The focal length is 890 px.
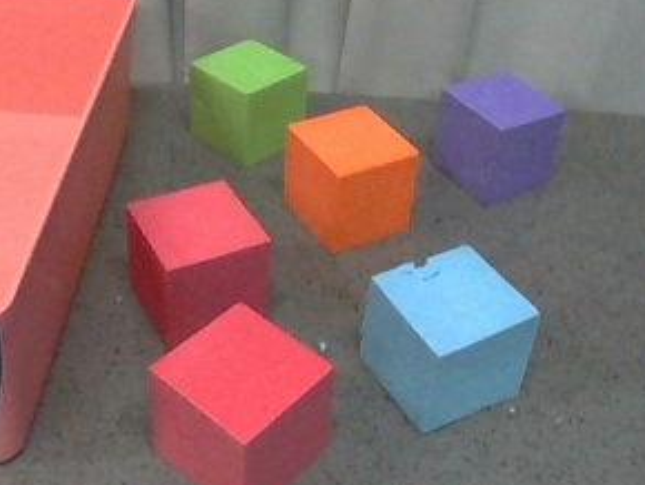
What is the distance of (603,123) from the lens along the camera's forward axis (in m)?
0.721

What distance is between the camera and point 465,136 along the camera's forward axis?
1.992 ft

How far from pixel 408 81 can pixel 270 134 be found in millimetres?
149

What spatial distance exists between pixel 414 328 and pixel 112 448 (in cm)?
15.5

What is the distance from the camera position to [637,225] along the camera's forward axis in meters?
0.611

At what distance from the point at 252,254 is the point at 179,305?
4.6 cm

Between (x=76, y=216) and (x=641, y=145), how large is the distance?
444mm

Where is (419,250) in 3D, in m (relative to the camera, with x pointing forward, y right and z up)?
(0.568, 0.061, -0.004)

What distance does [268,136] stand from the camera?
0.623 m

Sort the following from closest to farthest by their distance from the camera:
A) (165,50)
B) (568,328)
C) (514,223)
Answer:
1. (568,328)
2. (514,223)
3. (165,50)

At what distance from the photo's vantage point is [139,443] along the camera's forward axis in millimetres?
430

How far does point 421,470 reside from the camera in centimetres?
43.2

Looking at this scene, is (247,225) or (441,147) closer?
(247,225)

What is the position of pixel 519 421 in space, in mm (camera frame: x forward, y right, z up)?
(462, 99, -90)

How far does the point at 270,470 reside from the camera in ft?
1.293

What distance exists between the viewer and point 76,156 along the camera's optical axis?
45.6 cm

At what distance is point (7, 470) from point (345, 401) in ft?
0.549

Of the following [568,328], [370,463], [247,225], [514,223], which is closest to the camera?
[370,463]

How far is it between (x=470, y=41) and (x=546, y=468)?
374mm

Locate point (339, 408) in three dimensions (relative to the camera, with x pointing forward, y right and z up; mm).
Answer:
(460, 8, -83)

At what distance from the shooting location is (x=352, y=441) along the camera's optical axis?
0.443 m

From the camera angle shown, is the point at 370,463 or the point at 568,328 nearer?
the point at 370,463

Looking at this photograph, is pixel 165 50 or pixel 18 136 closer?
pixel 18 136
